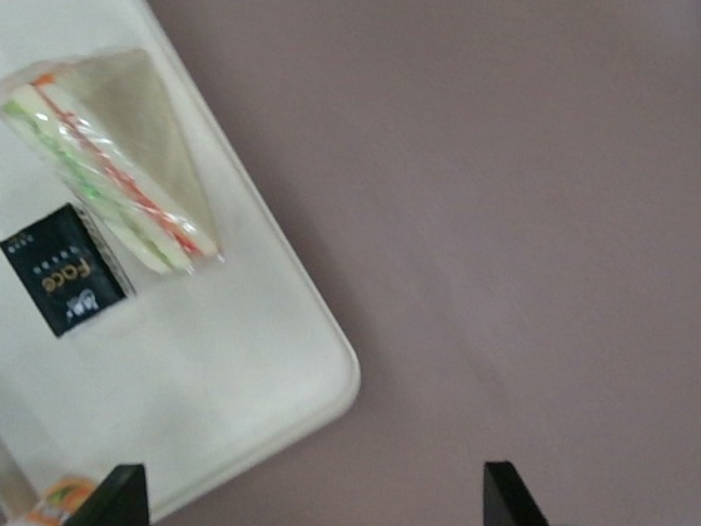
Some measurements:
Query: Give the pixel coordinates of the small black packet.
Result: x=61, y=271
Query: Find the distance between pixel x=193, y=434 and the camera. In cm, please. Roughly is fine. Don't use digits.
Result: Forty centimetres.
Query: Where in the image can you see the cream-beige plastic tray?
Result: x=219, y=390
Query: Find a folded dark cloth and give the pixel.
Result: Folded dark cloth not found.
